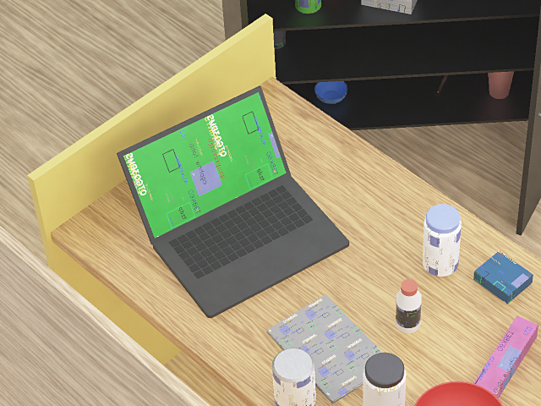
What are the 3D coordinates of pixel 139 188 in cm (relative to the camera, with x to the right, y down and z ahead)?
(-25.2, -2.8, 304.4)

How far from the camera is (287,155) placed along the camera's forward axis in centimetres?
324.0

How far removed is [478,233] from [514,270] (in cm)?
13.1

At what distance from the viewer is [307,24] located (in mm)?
3924

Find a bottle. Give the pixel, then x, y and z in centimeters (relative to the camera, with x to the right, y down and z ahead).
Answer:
(408, 307), at (25.0, 18.9, 286.7)

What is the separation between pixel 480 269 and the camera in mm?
2983

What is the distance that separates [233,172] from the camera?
312.7 cm

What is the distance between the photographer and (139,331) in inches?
140.22

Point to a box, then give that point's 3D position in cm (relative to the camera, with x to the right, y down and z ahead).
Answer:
(503, 277), at (43.6, 13.8, 296.9)

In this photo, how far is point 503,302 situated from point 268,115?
59.3 centimetres

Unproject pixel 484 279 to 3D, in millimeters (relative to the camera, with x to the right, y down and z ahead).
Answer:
(401, 143, 2970)

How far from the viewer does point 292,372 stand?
8.997 ft

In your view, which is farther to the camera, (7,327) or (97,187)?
(97,187)

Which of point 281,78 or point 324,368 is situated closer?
point 324,368

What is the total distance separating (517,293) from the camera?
2967 millimetres

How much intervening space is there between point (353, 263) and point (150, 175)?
16.77 inches

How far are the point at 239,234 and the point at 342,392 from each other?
42.1 cm

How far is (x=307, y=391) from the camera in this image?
276.6cm

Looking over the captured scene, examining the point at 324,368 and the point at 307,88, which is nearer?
the point at 324,368
